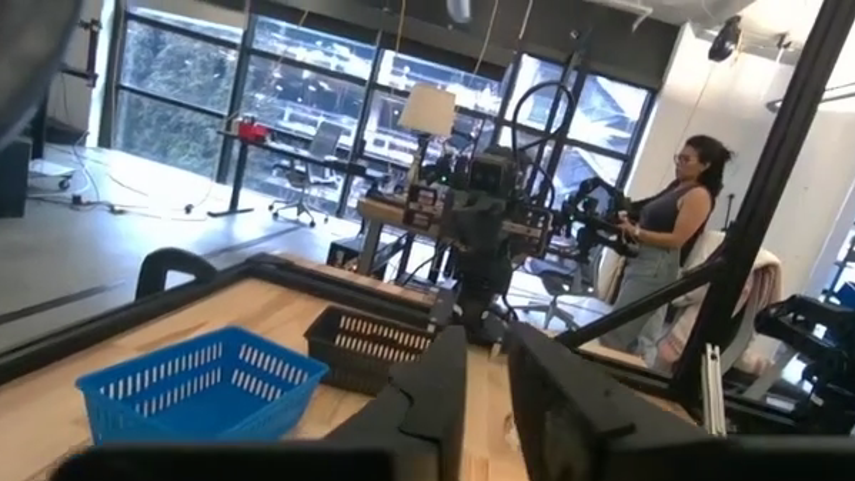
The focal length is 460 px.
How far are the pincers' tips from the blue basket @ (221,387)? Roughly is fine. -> 40 cm
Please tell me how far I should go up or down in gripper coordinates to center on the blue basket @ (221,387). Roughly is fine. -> 20 cm down
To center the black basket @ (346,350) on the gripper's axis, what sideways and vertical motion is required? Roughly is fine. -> 12 cm left, 19 cm down
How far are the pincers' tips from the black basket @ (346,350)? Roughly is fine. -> 39 cm
